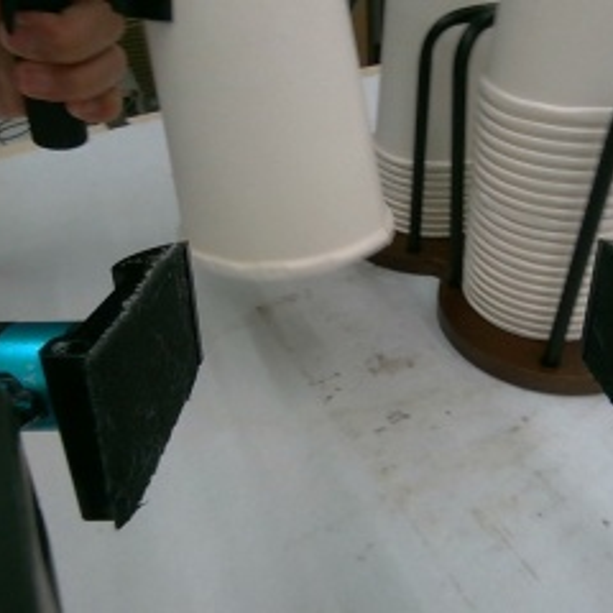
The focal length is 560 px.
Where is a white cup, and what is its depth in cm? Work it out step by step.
Position in the image: (284, 215)
Edges: (170, 150), (366, 115)
Span in pixels = sqrt((366 - 170)^2 + (150 - 115)^2) = 199 px
Physical span: about 6.0 cm
Depth = focal length * physical span / span in pixels = 560 * 6.0 / 199 = 16.9 cm
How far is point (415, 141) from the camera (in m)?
0.265
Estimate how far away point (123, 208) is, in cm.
38.4
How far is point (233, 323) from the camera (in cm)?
28.0
